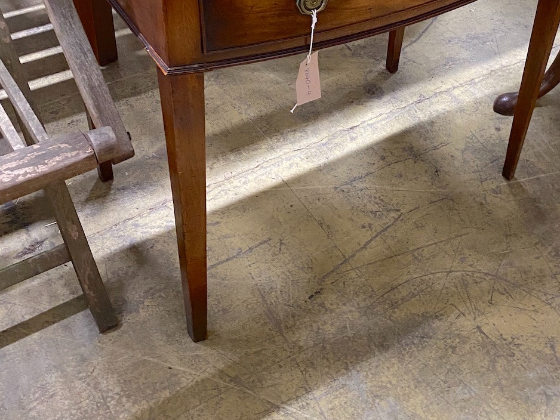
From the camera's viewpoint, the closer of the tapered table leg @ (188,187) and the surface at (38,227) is the tapered table leg @ (188,187).
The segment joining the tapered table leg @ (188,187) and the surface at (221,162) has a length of 0.62 m.
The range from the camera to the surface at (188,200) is 1.71 m.
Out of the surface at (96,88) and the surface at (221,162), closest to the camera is the surface at (96,88).
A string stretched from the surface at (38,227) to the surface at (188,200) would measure 0.53 m.
